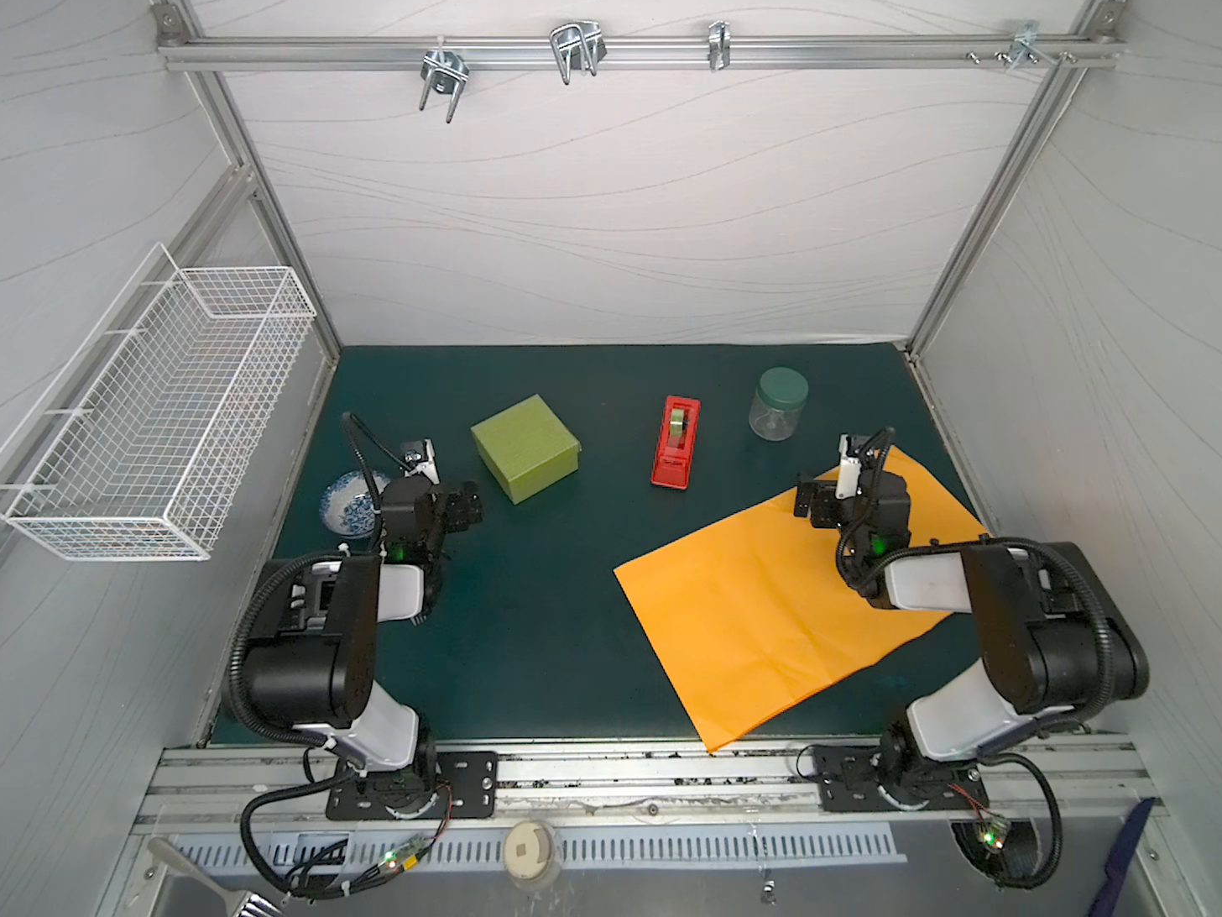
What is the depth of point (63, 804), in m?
0.64
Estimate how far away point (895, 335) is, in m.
1.28
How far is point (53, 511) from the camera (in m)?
0.59
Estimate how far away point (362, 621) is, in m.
0.48
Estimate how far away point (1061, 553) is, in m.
0.52
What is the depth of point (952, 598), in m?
0.60
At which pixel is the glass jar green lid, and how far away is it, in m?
(778, 397), 1.035 m
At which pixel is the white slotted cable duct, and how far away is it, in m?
(184, 849), 0.709 m
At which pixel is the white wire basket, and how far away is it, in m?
(137, 445), 0.696 m
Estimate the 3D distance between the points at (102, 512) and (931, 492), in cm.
113.6
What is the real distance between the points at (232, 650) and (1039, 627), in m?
0.61
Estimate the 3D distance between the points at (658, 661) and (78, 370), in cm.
77.5
